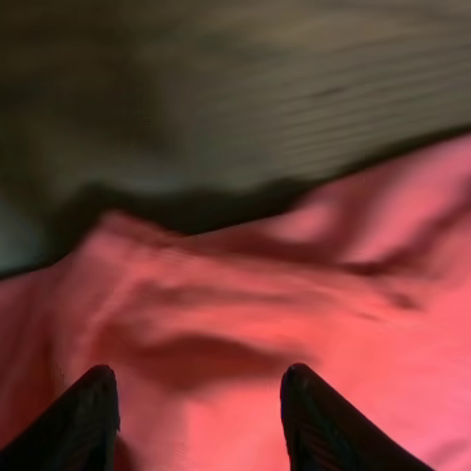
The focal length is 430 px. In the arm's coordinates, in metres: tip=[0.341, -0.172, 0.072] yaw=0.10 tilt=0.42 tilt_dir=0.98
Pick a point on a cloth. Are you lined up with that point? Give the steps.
Cloth: at (423, 285)
Going straight down, the gripper lands at: (158, 317)
Error right in the picture ~ 0.113 m
Error up in the picture ~ 0.003 m
Picture right, in the arm's axes = (cos(yaw), sin(yaw)) = (cos(0.10), sin(0.10)) = (0.995, 0.100)
Picture up, in the arm's axes = (-sin(yaw), cos(yaw)) = (-0.100, 0.995)
Move = error right * picture right + error up * picture up = 0.113 * (0.995, 0.100) + 0.003 * (-0.100, 0.995) = (0.112, 0.014) m
New position = tip + move = (0.341, -0.172) + (0.112, 0.014) = (0.453, -0.158) m
Distance to move = sqrt(0.112**2 + 0.014**2) = 0.113 m
Lined up (within 0.02 m)? 0.113 >= 0.02, so no
